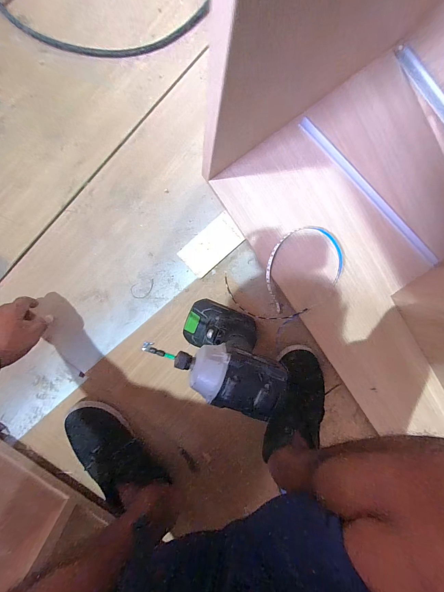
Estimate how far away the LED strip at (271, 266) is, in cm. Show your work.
Opposite edges: (236, 309), (337, 239)
True size ≈ 21.7 cm
Size in the image = √((337 - 236)² + (309 - 239)²) = 123 px
Focal length ≈ 260 px
Depth = focal length × true size / size in the image = 260 × 21.7 / 123 = 45.9 cm
